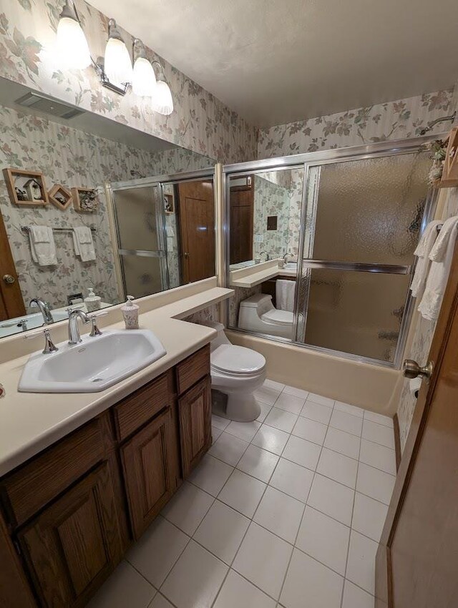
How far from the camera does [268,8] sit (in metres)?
1.17

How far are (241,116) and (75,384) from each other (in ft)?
8.01

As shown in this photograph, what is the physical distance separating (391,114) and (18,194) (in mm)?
2560

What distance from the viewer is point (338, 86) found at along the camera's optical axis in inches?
70.3

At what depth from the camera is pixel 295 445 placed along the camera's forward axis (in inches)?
63.4

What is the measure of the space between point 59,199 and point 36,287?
0.41 metres

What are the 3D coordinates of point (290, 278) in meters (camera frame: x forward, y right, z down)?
(2.55, 0.62, -0.26)

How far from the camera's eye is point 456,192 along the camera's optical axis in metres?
1.24

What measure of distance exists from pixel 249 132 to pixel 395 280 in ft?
6.14

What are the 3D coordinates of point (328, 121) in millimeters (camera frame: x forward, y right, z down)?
(2207, 870, -1587)

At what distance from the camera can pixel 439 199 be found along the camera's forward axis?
145 cm

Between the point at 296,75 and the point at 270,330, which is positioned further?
the point at 270,330

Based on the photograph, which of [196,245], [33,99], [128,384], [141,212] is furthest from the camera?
[196,245]

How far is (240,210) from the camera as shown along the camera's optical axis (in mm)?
2352

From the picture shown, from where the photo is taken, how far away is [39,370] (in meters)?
0.93

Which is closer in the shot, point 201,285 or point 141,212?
point 141,212

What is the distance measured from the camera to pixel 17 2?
3.10 feet

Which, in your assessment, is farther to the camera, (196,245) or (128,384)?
(196,245)

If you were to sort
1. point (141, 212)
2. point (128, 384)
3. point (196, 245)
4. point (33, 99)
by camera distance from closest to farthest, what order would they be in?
point (128, 384)
point (33, 99)
point (141, 212)
point (196, 245)

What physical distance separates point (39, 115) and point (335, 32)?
4.91 feet

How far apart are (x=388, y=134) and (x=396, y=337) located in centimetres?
162

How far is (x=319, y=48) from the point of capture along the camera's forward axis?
4.67ft

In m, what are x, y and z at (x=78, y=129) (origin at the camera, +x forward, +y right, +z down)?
(1.17, -0.70, -0.81)
